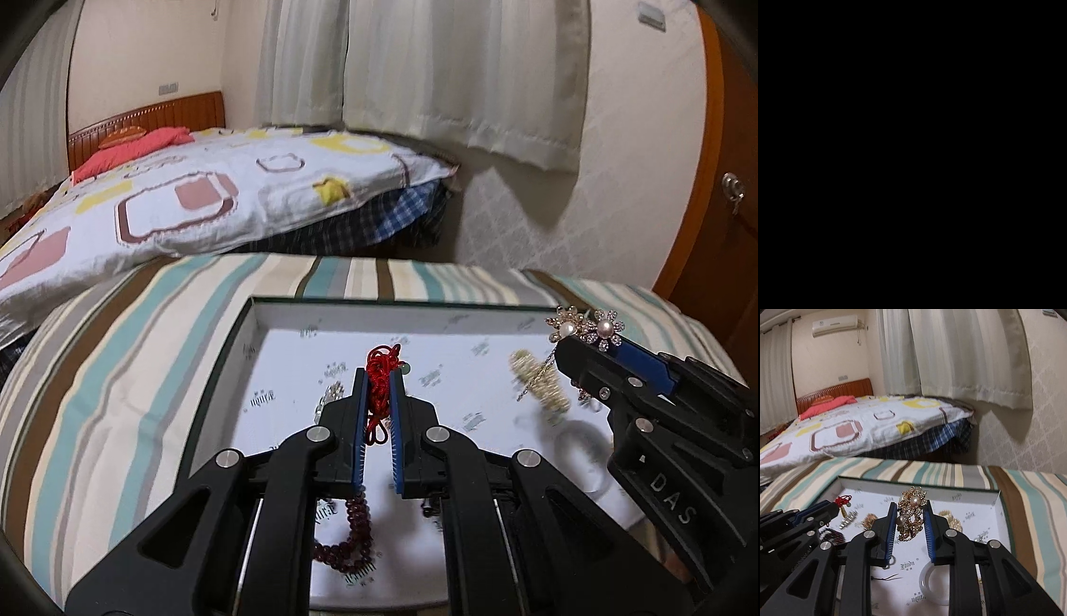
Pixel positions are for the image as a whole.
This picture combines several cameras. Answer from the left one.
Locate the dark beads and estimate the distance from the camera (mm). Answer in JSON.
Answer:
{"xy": [351, 545], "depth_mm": 111}

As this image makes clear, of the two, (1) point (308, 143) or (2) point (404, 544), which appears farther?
(1) point (308, 143)

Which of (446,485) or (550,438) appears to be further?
(550,438)

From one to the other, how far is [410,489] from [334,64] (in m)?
1.299

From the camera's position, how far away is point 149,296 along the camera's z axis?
26.8 centimetres

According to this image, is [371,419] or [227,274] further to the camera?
[227,274]

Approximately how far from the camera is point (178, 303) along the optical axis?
259 mm

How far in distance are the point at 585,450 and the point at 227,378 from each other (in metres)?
0.271

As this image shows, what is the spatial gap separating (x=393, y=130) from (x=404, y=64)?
0.789 ft

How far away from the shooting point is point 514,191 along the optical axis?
760mm

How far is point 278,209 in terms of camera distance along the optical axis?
532 millimetres

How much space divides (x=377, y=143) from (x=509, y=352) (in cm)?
85.5

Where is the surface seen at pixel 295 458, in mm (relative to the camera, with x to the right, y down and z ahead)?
(-22, 40, 67)

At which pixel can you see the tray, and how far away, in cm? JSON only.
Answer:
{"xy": [285, 303], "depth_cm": 23.2}

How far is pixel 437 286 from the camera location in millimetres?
311

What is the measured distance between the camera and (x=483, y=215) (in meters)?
0.871

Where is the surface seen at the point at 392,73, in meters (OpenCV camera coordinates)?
(0.043, -0.742, 0.717)

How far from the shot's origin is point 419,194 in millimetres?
733

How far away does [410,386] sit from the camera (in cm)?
21.0

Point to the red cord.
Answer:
(379,374)
